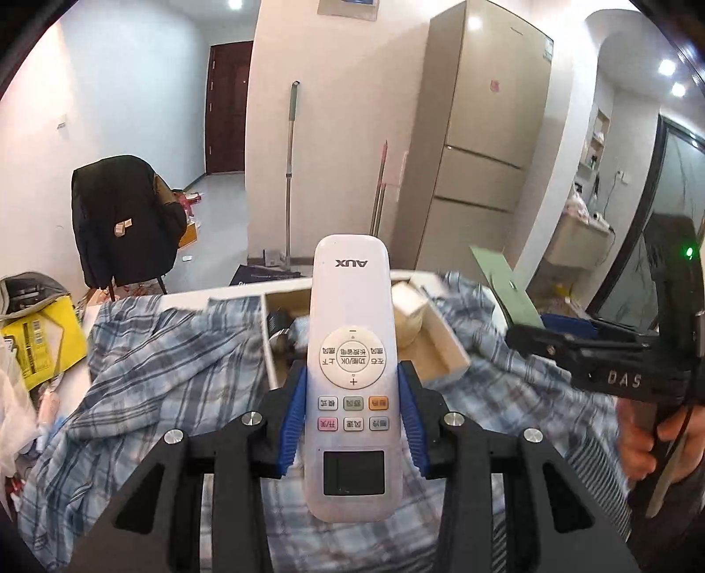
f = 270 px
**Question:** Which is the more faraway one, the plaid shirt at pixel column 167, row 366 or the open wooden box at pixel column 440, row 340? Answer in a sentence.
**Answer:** As for the plaid shirt at pixel column 167, row 366 and the open wooden box at pixel column 440, row 340, the farther away is the open wooden box.

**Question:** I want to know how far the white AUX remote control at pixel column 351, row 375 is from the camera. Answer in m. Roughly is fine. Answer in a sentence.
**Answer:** From the lens, the white AUX remote control at pixel column 351, row 375 is about 0.11 m away.

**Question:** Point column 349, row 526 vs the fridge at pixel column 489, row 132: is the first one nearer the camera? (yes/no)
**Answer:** yes

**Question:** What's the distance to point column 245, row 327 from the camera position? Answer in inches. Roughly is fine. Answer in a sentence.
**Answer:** Point column 245, row 327 has a depth from the camera of 15 in.

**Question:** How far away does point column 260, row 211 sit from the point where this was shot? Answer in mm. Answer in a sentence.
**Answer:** The camera is separated from point column 260, row 211 by 1544 mm.

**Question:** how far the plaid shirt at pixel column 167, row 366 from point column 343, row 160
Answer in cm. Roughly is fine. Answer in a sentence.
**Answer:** The real-world distance between the plaid shirt at pixel column 167, row 366 and point column 343, row 160 is approximately 146 cm.

